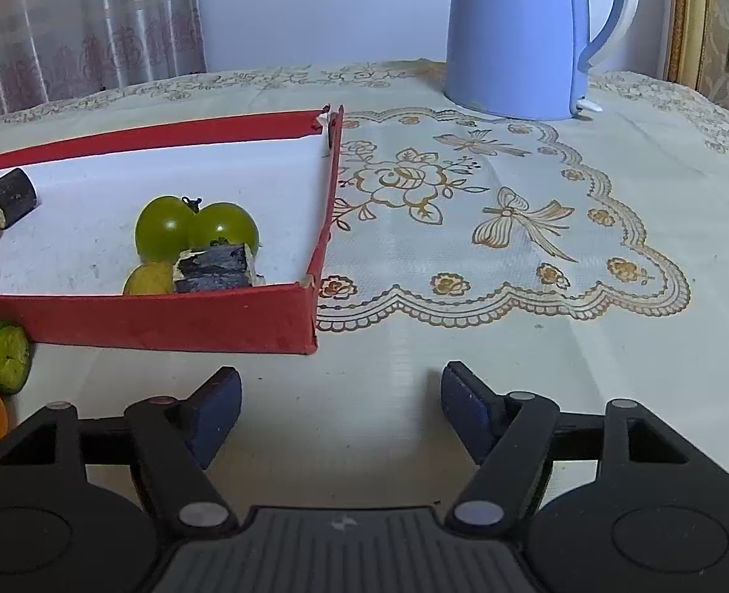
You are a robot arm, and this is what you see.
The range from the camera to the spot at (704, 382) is 15.7 centimetres.
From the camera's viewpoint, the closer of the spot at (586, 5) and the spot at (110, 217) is the spot at (110, 217).
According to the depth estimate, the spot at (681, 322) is 18.6 centimetres from the camera.
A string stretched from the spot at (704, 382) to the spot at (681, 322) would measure 3.8 centimetres.
